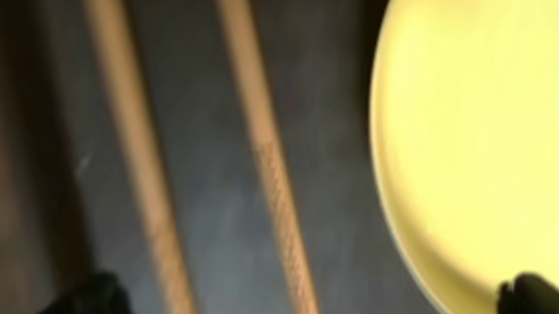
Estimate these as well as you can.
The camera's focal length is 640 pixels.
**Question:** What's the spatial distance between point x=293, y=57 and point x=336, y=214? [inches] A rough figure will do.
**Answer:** 2 in

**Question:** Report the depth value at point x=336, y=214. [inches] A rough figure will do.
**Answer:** 8 in

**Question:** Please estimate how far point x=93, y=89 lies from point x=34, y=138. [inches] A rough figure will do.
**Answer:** 1 in

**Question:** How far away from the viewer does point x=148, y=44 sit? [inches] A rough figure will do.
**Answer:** 7 in

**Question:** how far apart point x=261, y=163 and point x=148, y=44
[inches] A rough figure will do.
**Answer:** 2 in

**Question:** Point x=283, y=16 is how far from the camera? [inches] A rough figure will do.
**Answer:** 8 in

